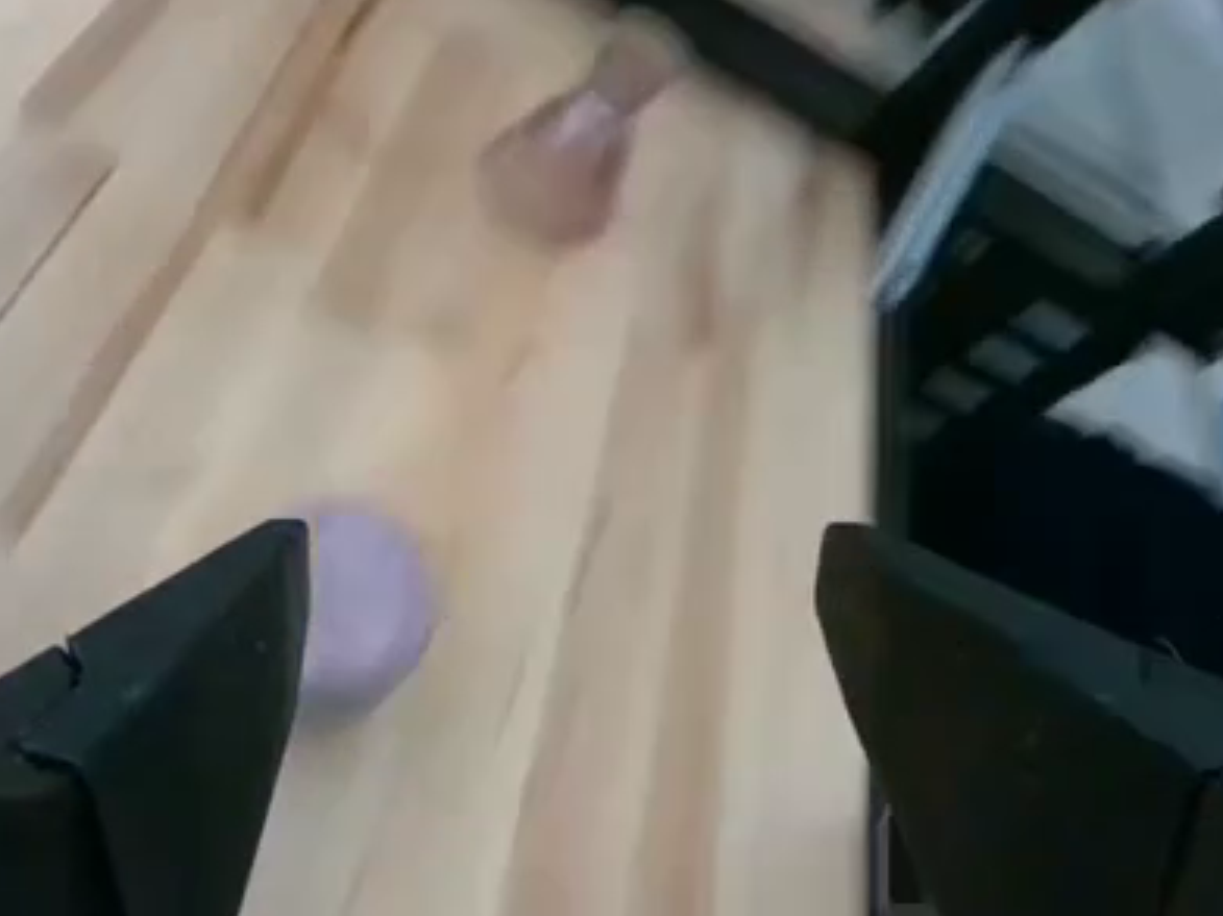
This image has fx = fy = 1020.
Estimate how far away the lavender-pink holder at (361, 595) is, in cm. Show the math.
True span ≈ 6.1 cm
Opposite edges: (365, 508), (365, 714)
Apparent span = 714 - 508 = 206 px
Depth = focal length * true span / apparent span = 1020 * 6.1 / 206 = 30.2 cm
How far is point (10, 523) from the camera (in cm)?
30.7
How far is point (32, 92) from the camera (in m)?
0.392
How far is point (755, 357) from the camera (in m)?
0.495
